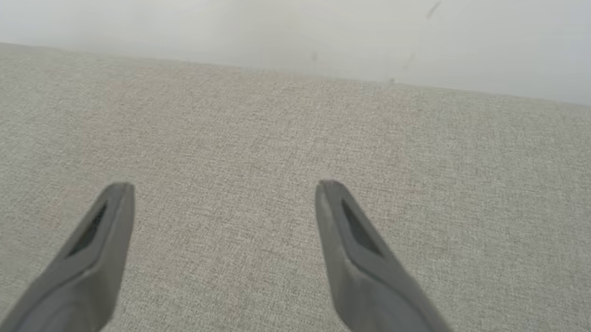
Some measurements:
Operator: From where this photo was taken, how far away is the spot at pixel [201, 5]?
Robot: Roughly 52.7cm
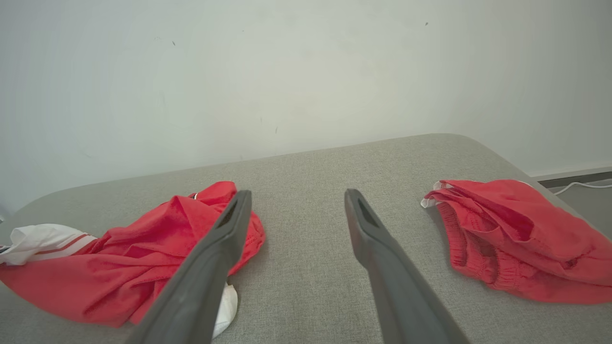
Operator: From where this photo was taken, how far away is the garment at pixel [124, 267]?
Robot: Roughly 22.4cm
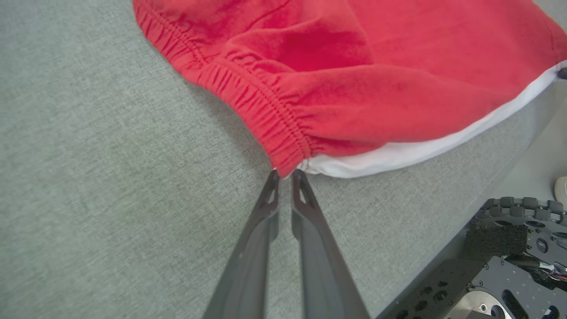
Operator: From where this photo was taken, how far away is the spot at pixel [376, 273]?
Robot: Roughly 11.7cm
